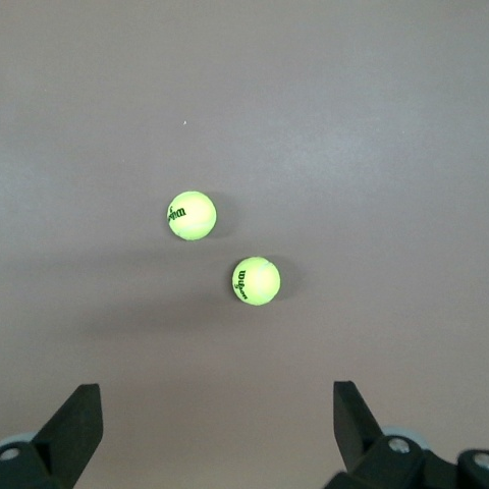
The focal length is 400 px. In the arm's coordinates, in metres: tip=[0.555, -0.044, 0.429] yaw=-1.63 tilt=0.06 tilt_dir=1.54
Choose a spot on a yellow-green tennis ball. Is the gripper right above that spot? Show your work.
Yellow-green tennis ball: at (193, 213)
Where the gripper would land: (250, 251)
Error right in the picture ≈ -0.075 m
Error up in the picture ≈ 0.061 m
Picture right, in the arm's axes = (cos(yaw), sin(yaw)) = (cos(-1.63), sin(-1.63)) = (-0.059, -0.998)
Picture up, in the arm's axes = (-sin(yaw), cos(yaw)) = (0.998, -0.059)
Move = error right × picture right + error up × picture up = -0.075 × (-0.059, -0.998) + 0.061 × (0.998, -0.059) = (0.065, 0.071) m
Target = tip + move = (0.555, -0.044) + (0.065, 0.071) = (0.620, 0.027) m
Length of the move = √(0.065² + 0.071²) = 0.096 m
Lined up (within 0.02 m)? 0.096 ≥ 0.02, so no
